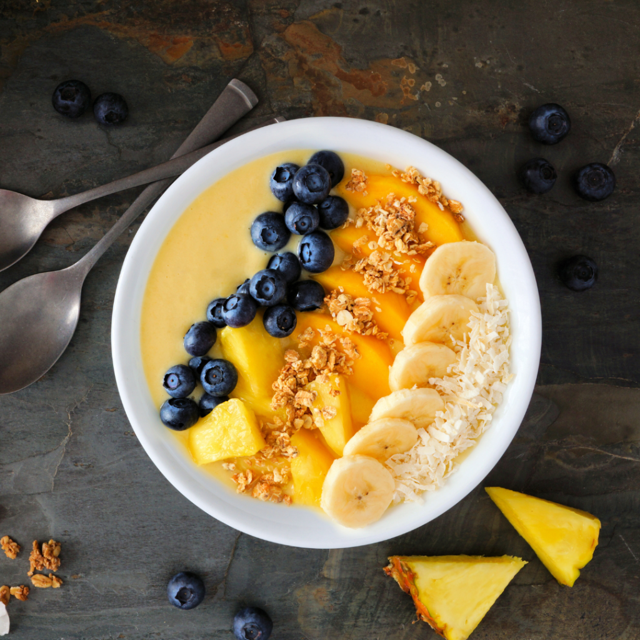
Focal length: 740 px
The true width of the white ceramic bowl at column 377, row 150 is 16 cm.
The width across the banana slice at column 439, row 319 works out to 3 cm.
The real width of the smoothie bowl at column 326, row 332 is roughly 16 cm.
